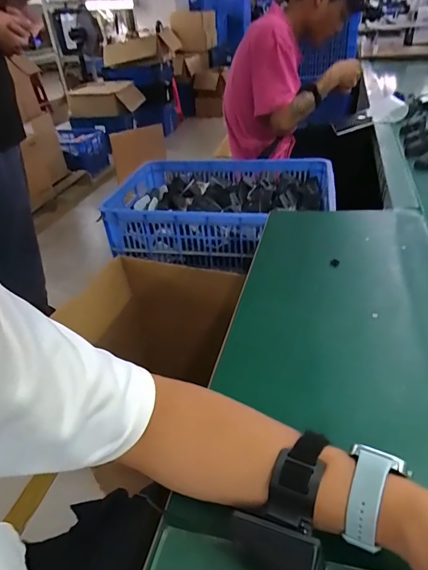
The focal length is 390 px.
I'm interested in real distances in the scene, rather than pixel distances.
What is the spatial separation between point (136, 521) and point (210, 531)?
20.7cm

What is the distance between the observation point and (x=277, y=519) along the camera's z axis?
27.9 cm

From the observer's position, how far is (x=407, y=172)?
3.403 feet

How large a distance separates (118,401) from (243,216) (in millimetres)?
660

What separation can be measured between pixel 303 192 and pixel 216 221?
0.997ft

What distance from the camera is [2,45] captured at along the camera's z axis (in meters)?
1.085

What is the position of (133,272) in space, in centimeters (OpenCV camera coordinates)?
(-21.0, -3.3, 102.7)

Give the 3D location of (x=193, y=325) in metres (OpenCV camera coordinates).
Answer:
(-0.055, 0.108, 1.018)

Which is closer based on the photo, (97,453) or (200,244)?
(97,453)

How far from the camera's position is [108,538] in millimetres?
461

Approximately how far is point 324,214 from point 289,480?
1.980 feet

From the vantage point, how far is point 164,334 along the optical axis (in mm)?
1057

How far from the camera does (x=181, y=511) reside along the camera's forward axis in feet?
1.089

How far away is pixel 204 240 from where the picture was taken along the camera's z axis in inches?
39.23

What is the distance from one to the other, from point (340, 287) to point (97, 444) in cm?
44.5

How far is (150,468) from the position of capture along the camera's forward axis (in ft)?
1.126

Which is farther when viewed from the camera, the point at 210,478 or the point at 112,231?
the point at 112,231

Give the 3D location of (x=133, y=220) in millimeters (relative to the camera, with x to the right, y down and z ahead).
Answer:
(-203, -160, 993)

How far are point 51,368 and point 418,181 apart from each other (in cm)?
101.6

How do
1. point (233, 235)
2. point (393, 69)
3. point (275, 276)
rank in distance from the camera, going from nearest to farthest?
point (275, 276) → point (233, 235) → point (393, 69)

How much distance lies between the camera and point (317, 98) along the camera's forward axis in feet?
4.372

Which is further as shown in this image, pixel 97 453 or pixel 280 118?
pixel 280 118

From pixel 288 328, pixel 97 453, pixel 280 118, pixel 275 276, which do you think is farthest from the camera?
pixel 280 118
